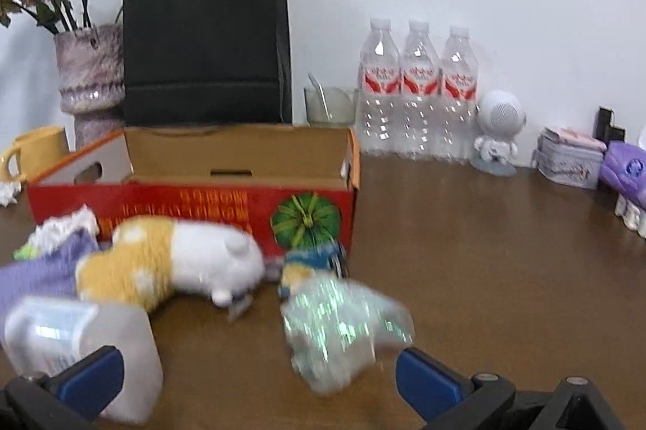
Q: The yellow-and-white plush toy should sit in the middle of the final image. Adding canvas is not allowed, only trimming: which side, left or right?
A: right
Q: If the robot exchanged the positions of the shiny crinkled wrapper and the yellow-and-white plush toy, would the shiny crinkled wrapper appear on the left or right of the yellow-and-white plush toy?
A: left
